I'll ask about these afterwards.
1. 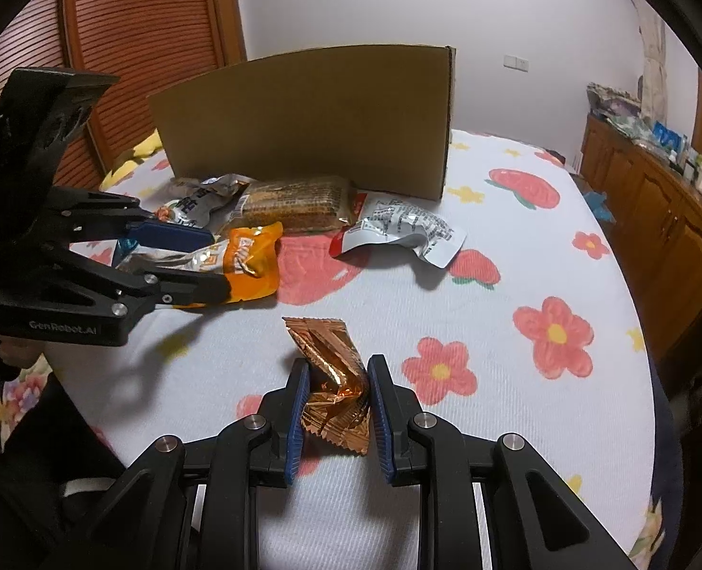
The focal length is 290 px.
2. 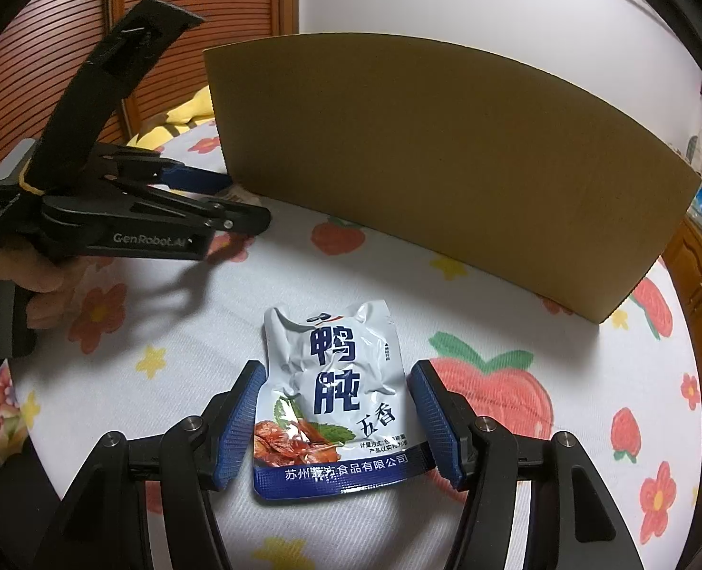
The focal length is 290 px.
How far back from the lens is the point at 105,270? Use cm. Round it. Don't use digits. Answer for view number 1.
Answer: nine centimetres
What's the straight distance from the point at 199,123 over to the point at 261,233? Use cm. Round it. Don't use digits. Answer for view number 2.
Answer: fifty-eight centimetres
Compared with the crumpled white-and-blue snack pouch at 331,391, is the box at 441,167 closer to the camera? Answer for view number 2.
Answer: no
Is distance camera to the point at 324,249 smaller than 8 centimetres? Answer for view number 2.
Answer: no
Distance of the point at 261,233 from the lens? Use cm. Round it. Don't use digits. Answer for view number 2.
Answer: eighteen centimetres
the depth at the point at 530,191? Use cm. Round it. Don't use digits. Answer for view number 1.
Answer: twenty-three centimetres
